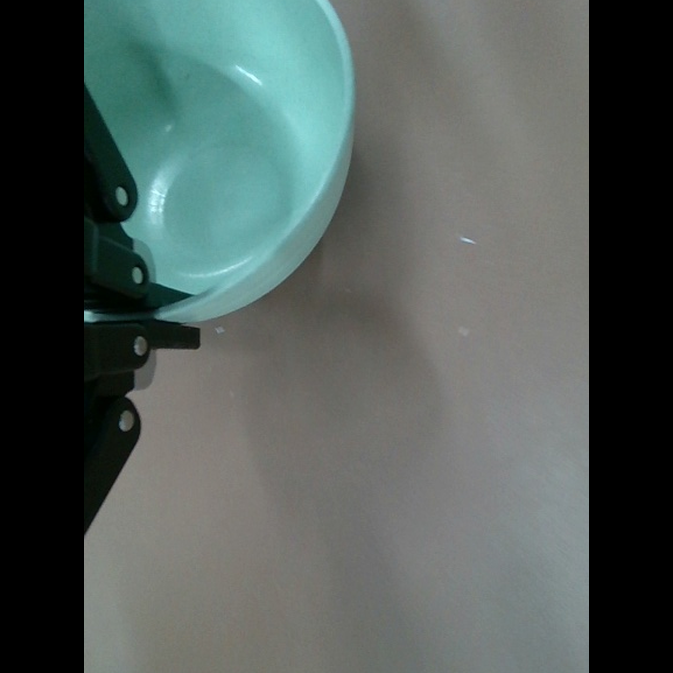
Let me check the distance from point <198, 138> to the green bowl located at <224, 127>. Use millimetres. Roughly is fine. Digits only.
13
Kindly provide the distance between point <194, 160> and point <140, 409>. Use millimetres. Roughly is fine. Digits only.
157
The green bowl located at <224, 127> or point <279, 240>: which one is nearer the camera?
point <279, 240>
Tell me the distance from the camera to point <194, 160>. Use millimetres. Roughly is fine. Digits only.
213
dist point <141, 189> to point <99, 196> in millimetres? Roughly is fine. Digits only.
116
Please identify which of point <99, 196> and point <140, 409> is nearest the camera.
point <99, 196>
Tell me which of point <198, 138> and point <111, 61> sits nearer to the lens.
point <111, 61>
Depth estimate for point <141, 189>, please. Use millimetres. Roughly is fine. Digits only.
210
